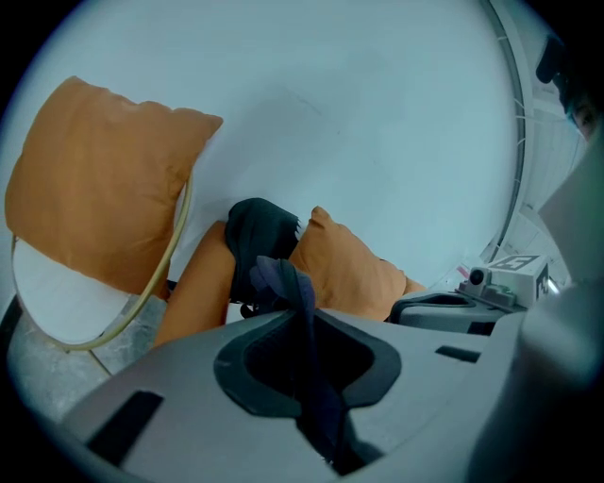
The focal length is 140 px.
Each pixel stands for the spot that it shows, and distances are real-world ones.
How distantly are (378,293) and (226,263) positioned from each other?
0.44m

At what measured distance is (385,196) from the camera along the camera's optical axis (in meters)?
0.47

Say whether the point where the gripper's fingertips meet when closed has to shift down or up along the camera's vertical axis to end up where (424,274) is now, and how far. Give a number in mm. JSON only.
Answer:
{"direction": "down", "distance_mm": 217}

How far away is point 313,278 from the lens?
0.32m

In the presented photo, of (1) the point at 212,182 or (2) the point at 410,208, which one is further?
(2) the point at 410,208

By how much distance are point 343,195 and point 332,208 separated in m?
0.05

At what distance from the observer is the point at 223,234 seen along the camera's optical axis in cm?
34.3

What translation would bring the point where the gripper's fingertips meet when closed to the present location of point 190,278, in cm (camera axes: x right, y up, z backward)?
(-22.1, -1.8, -11.4)

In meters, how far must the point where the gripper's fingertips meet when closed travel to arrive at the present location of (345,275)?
0.25

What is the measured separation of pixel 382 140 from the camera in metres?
0.35

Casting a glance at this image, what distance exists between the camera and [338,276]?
334 millimetres

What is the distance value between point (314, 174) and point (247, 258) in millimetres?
298

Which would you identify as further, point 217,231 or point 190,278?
point 217,231

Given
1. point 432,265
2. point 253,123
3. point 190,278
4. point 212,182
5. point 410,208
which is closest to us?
point 190,278

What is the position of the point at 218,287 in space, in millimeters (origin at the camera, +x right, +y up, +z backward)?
(-165, -91, -248)

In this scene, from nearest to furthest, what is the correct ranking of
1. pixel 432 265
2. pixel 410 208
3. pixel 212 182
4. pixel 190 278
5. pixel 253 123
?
pixel 190 278 → pixel 253 123 → pixel 212 182 → pixel 410 208 → pixel 432 265

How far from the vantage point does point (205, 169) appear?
0.31 meters

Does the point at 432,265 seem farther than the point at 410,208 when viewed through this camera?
Yes

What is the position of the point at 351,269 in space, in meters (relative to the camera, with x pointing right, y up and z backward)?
(0.123, -0.072, -0.345)

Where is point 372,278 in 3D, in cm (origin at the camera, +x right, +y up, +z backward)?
(20.5, -11.2, -38.8)

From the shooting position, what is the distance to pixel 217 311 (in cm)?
21.2

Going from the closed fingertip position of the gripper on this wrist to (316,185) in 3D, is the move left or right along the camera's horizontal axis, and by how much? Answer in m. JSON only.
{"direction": "right", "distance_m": 0.033}

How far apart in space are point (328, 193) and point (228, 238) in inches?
12.39

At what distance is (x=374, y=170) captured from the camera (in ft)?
1.34

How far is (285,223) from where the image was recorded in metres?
0.40

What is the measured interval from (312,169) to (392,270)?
1.465ft

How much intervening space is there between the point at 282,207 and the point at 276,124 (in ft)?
0.74
